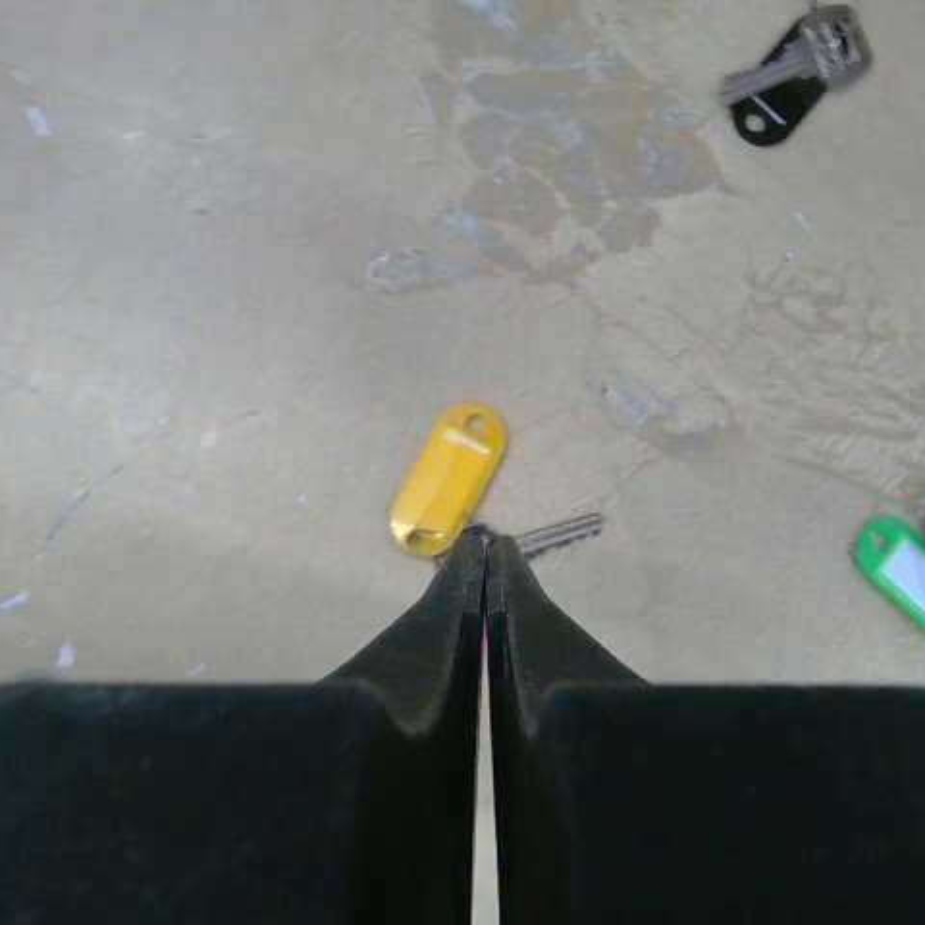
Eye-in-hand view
### What's the real length of the yellow-tagged key at pixel (459, 461), longest dimension? Roughly is fine. Reply in plain English.
around 2 inches

### Can you tell how far the green tag at pixel (895, 557) is from the camera? Roughly is fine. Reply in plain English.
9 inches, roughly.

### Tell me if the yellow-tagged key at pixel (459, 461) would slide into a 1.8 inches opening without touching the sides.
Yes

### If I'm looking through this camera, how far away is the yellow-tagged key at pixel (459, 461)? Roughly is fine. Reply in plain English.
I'd estimate 9 inches.

